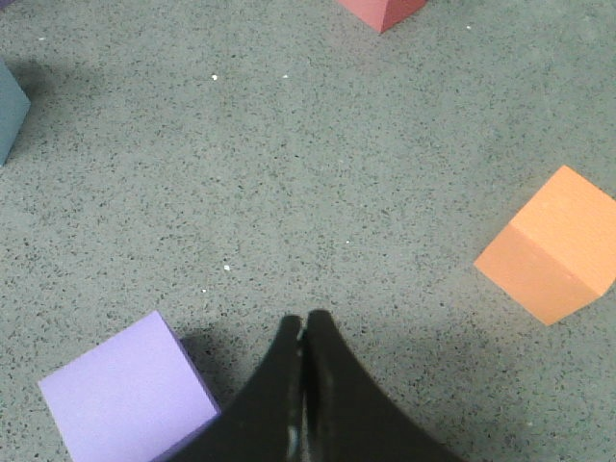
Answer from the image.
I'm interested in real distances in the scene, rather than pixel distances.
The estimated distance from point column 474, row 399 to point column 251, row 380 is 24 centimetres.
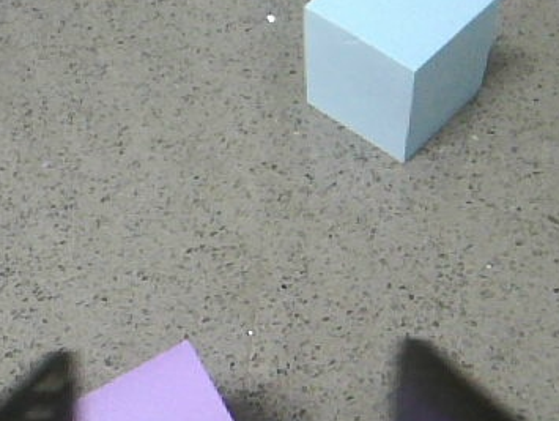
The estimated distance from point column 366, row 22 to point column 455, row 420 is 25 centimetres.
